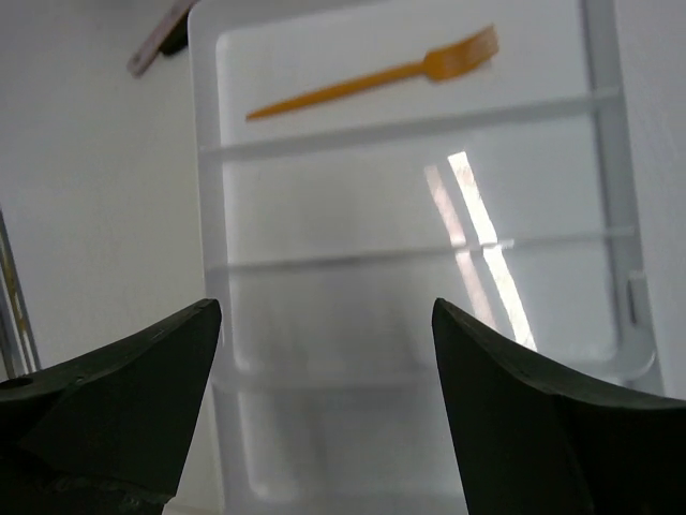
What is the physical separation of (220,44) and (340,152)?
0.13 metres

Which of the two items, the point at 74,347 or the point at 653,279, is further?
the point at 74,347

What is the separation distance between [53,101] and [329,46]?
0.24 meters

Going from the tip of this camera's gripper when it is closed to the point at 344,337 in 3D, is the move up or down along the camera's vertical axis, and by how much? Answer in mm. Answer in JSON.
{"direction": "down", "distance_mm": 35}

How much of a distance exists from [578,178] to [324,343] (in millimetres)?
200

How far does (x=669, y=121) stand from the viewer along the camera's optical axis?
0.859 feet

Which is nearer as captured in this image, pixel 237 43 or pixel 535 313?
pixel 535 313

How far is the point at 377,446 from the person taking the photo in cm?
28.9

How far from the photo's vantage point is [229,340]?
0.30 meters

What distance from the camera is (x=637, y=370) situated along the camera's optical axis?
0.23 metres

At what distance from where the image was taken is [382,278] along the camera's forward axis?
29.0 cm

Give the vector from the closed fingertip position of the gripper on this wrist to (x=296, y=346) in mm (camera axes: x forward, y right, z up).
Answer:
(150, -27, -42)

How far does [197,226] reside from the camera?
1.047ft

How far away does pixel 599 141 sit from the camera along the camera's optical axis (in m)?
0.27

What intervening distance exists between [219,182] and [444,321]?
0.747ft

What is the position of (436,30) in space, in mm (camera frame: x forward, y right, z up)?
(287, 64, 160)

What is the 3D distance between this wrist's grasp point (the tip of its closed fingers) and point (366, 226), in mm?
151

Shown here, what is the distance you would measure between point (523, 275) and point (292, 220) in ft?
0.53

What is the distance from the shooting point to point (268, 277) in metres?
0.30

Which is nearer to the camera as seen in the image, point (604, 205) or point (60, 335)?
point (604, 205)

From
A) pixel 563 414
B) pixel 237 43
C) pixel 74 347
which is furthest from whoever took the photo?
pixel 74 347

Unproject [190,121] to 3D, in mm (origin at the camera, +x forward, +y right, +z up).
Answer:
(323, -118, 110)

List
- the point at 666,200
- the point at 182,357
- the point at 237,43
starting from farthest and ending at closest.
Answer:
1. the point at 237,43
2. the point at 666,200
3. the point at 182,357

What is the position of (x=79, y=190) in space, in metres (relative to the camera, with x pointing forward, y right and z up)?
(0.339, -0.215, 0.060)

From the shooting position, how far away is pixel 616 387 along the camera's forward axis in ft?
0.26

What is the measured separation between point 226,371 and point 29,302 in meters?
0.19

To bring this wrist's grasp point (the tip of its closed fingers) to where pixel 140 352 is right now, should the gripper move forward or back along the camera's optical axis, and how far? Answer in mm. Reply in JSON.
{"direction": "back", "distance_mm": 54}
